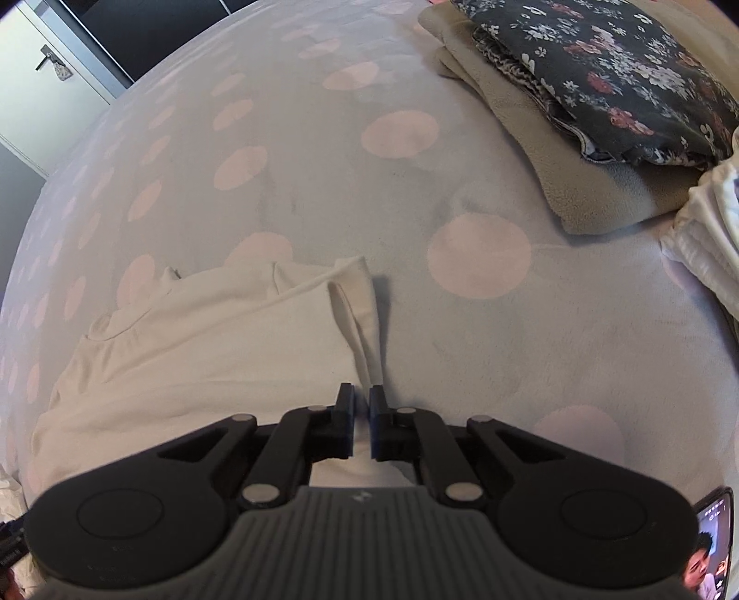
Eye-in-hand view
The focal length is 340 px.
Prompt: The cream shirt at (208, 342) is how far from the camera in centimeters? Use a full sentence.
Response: The cream shirt at (208, 342) is at a depth of 25.7 cm.

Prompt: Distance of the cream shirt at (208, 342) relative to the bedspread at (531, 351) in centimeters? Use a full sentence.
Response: Going straight from the bedspread at (531, 351) to the cream shirt at (208, 342) covers 23.5 cm.

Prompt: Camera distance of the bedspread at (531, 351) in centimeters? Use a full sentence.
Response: The range from the camera to the bedspread at (531, 351) is 19.3 cm.

